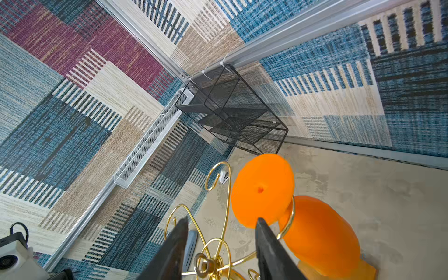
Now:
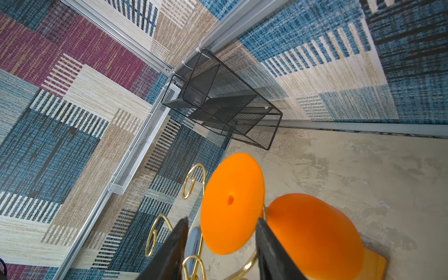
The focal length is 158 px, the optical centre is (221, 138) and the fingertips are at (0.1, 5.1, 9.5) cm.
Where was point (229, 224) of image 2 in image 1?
[259, 206]
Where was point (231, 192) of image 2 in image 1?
[261, 183]
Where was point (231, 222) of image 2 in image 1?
[261, 205]
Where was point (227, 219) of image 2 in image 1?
[257, 203]
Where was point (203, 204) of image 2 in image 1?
[233, 192]
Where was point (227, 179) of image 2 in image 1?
[255, 173]
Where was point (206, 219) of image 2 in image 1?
[236, 202]
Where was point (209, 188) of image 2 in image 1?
[236, 180]
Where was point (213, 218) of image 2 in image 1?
[243, 203]
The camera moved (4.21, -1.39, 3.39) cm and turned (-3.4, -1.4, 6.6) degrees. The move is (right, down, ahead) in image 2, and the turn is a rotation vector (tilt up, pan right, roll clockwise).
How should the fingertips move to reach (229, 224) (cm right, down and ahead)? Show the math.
Same point in image 1: (259, 206)
Lens distortion: small
Corrected for the turn = (259, 206) rotated by (3.4, 1.4, -6.6) degrees = (269, 191)
Parallax in x = 269 - 229 = 40 px
Pixels from centre = 269 - 221 = 48 px
Depth = (focal length * move right - pixels from centre * move ahead) / parallax = (158 * 4.21 - 48 * 3.39) / 40 = (665.18 - 162.72) / 40 = 502.46 / 40 = 12.6 cm
Right of the camera: about 0.6 cm
Down from the camera: about 6.4 cm
Offset = (right, down, depth) - fingertips = (0.6, 6.4, 12.6) - (0.1, 5.1, 9.5) = (0.5, 1.3, 3.1) cm
Between the fingers? no
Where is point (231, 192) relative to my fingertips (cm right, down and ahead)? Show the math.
Same point in image 1: (261, 183)
Lens distortion: small
Corrected for the turn = (261, 183) rotated by (3.4, 1.4, -6.6) degrees = (269, 168)
Parallax in x = 269 - 231 = 38 px
Pixels from centre = 269 - 221 = 48 px
Depth = (focal length * move right - pixels from centre * move ahead) / parallax = (158 * 4.21 - 48 * 3.39) / 38 = (665.18 - 162.72) / 38 = 502.46 / 38 = 13.2 cm
Right of the camera: about 0.8 cm
Down from the camera: about 4.2 cm
Offset = (right, down, depth) - fingertips = (0.8, 4.2, 13.2) - (0.1, 5.1, 9.5) = (0.7, -0.9, 3.7) cm
Between the fingers? no
